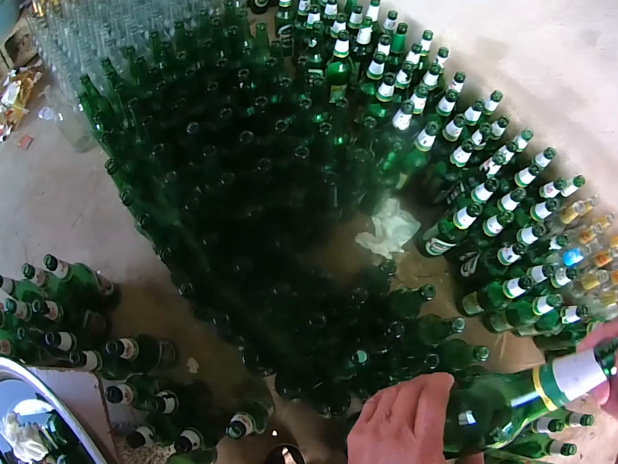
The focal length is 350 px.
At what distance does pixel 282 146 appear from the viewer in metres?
0.734

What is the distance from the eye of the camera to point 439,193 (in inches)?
30.42

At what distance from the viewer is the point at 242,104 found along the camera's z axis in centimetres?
76.5

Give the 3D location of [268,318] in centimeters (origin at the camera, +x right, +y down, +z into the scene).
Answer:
(-9.5, 18.8, 74.9)

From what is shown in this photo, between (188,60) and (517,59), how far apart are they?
0.851m

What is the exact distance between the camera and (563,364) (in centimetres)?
17.1

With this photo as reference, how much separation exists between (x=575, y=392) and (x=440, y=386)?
0.102 meters

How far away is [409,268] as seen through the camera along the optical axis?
0.805 meters

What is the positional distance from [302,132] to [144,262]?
500 millimetres

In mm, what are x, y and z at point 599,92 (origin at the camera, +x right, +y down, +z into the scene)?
(604, -303, 496)

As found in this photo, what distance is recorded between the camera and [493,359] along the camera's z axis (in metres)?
0.752

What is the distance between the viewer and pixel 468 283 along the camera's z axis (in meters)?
0.718

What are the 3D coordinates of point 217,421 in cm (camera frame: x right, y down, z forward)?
(-19.9, 36.4, 59.1)

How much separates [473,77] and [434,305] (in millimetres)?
605

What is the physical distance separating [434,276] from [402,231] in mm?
137

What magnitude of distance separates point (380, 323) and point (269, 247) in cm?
25.4

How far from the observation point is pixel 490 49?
0.674 m

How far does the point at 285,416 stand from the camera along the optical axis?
0.677 meters
